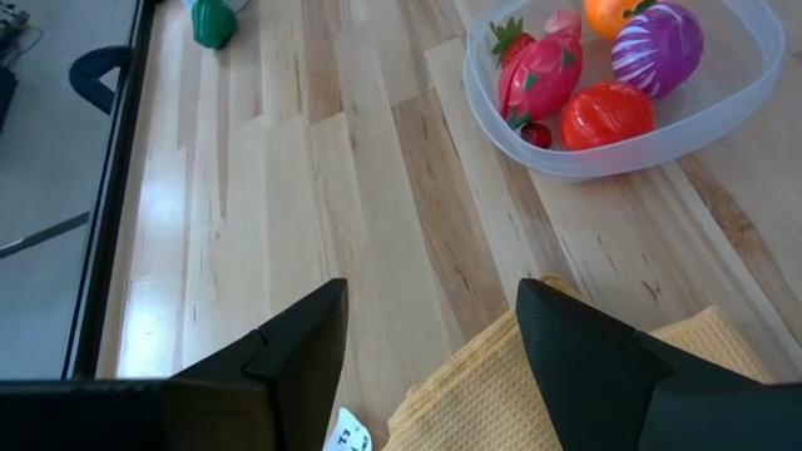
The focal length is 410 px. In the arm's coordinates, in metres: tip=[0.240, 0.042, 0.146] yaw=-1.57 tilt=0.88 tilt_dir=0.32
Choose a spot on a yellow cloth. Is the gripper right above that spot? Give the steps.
Yellow cloth: at (474, 409)
Where the gripper would land: (507, 365)
Offset right in the picture: about -0.021 m
Offset up in the picture: about -0.020 m
Picture right, in the arm's axes = (cos(yaw), sin(yaw)) = (cos(-1.57), sin(-1.57)) = (0.001, -1.000)
Picture up, in the arm's axes = (-sin(yaw), cos(yaw)) = (1.000, 0.001)
Move = offset right * picture right + offset up * picture up = -0.021 * (0.001, -1.000) + (-0.020) * (1.000, 0.001) = (-0.020, 0.021) m
Target = tip + move = (0.240, 0.042) + (-0.020, 0.021) = (0.220, 0.063) m
Length of the move = sqrt((-0.020)^2 + 0.021^2) = 0.029 m
Lined up (within 0.02 m)? 0.029 >= 0.02, so no
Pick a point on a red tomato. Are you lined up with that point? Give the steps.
Red tomato: at (608, 114)
Where the gripper would land: (507, 365)
Offset right in the picture: about 0.078 m
Offset up in the picture: about 0.145 m
Picture right, in the arm's axes = (cos(yaw), sin(yaw)) = (cos(-1.57), sin(-1.57)) = (0.001, -1.000)
Picture up, in the arm's axes = (-sin(yaw), cos(yaw)) = (1.000, 0.001)
Move = offset right * picture right + offset up * picture up = 0.078 * (0.001, -1.000) + 0.145 * (1.000, 0.001) = (0.145, -0.078) m
Target = tip + move = (0.240, 0.042) + (0.145, -0.078) = (0.385, -0.036) m
Length of the move = sqrt(0.145^2 + (-0.078)^2) = 0.165 m
Lined up (within 0.02 m)? 0.165 >= 0.02, so no
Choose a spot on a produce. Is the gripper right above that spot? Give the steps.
Produce: at (539, 79)
Where the gripper would land: (507, 365)
Offset right in the picture: about 0.043 m
Offset up in the picture: about 0.184 m
Picture right, in the arm's axes = (cos(yaw), sin(yaw)) = (cos(-1.57), sin(-1.57)) = (0.001, -1.000)
Picture up, in the arm's axes = (-sin(yaw), cos(yaw)) = (1.000, 0.001)
Move = offset right * picture right + offset up * picture up = 0.043 * (0.001, -1.000) + 0.184 * (1.000, 0.001) = (0.184, -0.043) m
Target = tip + move = (0.240, 0.042) + (0.184, -0.043) = (0.424, -0.001) m
Length of the move = sqrt(0.184^2 + (-0.043)^2) = 0.189 m
Lined up (within 0.02 m)? 0.189 >= 0.02, so no
